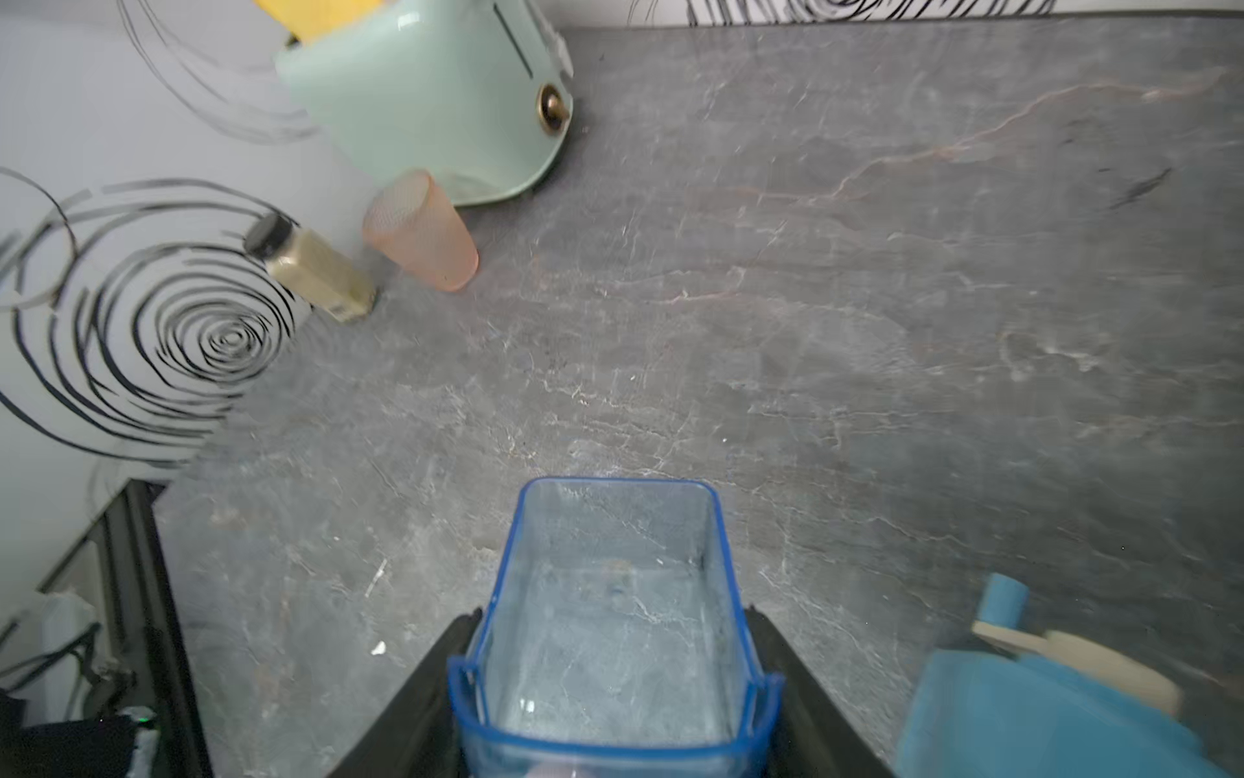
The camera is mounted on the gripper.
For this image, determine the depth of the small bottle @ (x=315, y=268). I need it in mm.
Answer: 406
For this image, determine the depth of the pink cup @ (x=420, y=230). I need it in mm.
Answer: 353
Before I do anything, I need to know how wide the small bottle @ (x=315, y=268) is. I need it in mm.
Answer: 53
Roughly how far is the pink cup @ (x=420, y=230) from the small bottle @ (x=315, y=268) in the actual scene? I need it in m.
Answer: 0.132
